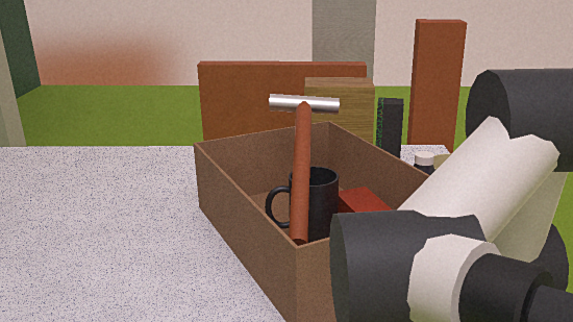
The hammer at (301, 154) sits 30.3 inches from the camera.
The spot at pixel (400, 212) and the spot at pixel (217, 187) differ in depth, and the closer of them is the spot at pixel (400, 212).
The spot at pixel (561, 287) has a depth from the camera of 21.6 inches.
The picture puts the spot at pixel (468, 250) at a depth of 14.5 inches.
From the lens, the spot at pixel (414, 305) is about 15.0 inches away.
In this image, the depth of the spot at pixel (317, 118) is roughly 90.4 inches.
The picture puts the spot at pixel (82, 307) at a depth of 27.3 inches.
